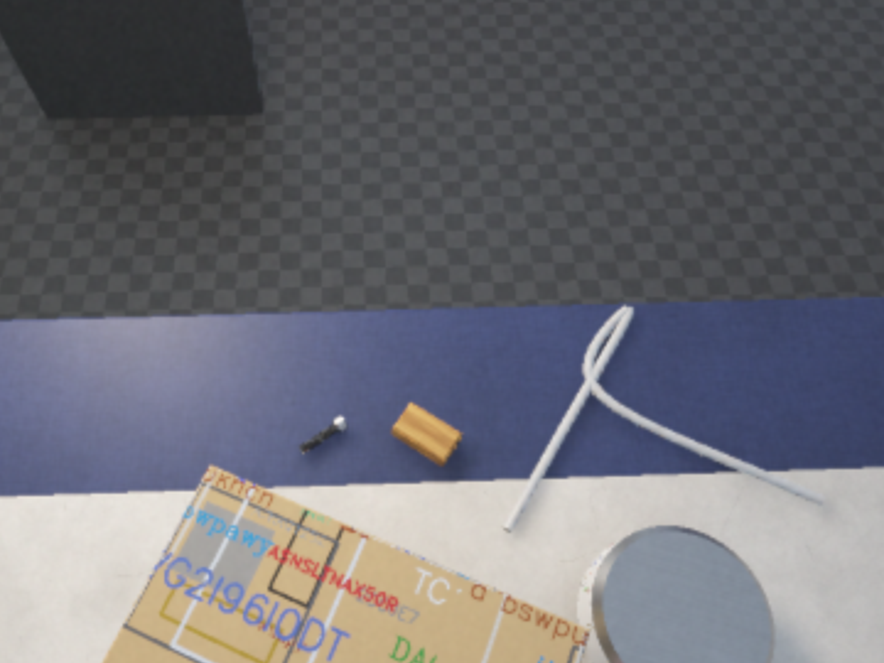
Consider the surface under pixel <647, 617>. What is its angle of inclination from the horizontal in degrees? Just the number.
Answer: 0
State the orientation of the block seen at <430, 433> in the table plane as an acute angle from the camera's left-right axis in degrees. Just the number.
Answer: 32
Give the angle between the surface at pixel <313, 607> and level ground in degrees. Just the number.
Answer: 0
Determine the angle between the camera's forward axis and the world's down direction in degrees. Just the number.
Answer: 29
